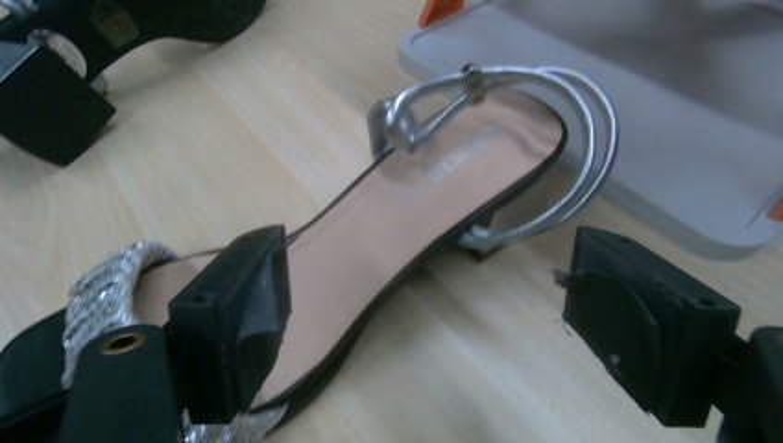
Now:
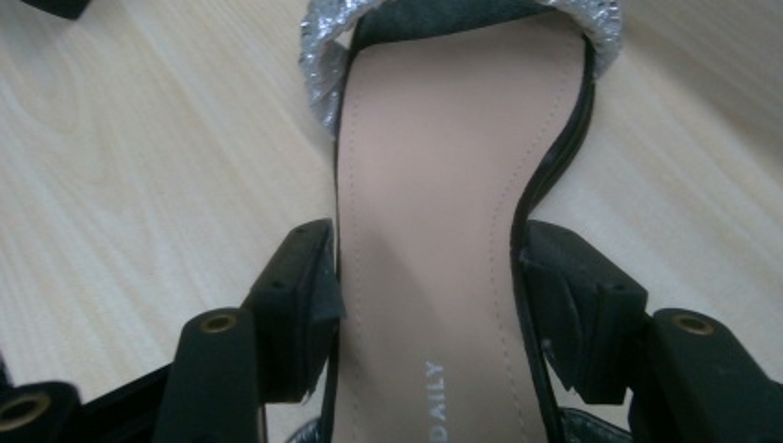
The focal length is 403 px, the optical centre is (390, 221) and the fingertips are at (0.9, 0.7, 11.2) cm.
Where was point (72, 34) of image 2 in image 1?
[58, 176]
